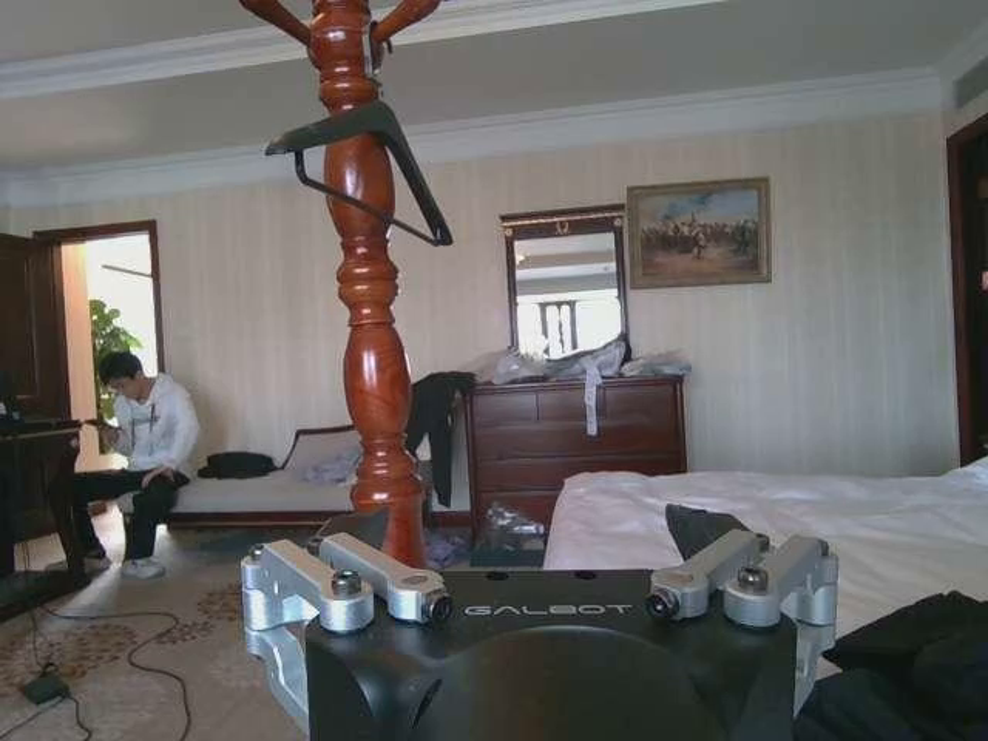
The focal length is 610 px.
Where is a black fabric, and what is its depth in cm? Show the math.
Location: (235, 463)
Edge pixels: (207, 464), (274, 464)
Apparent size = 274 − 207 = 67 px
Real size ≈ 40.1 cm
Depth = focal length × real size ÷ apparent size = 610 × 40.1 ÷ 67 = 365.1 cm
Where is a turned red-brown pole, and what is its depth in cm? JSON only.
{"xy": [358, 165], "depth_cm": 69.0}
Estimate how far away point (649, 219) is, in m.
3.64
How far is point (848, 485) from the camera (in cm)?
155.0
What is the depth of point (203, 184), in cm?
406.7
